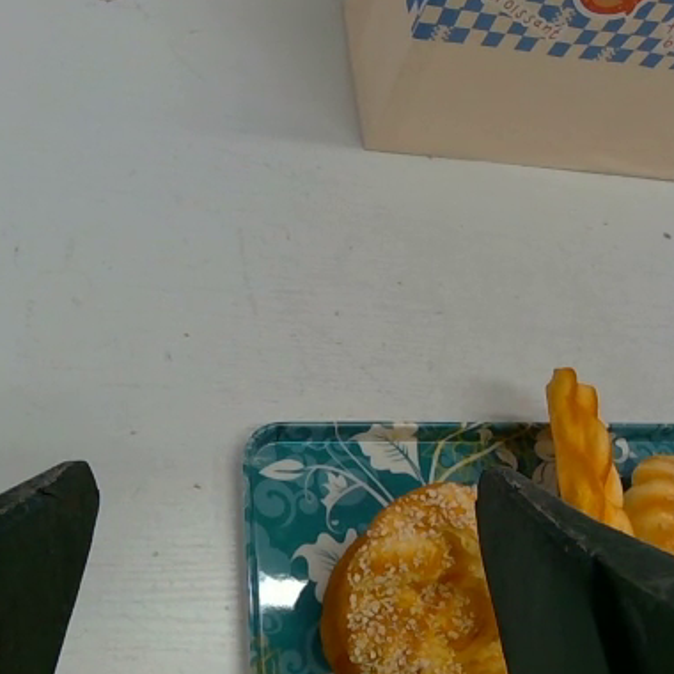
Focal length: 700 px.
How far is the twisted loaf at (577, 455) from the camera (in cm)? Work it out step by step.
Physical span ≈ 3.1 cm
Opposite edges: (556, 461), (612, 447)
Apparent span = √((612 − 556)² + (461 − 447)²) = 58 px
Distance = focal length × physical span / apparent span = 700 × 3.1 / 58 = 37.4 cm
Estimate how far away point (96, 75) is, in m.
0.48
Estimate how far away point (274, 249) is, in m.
0.46
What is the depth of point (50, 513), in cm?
12.4
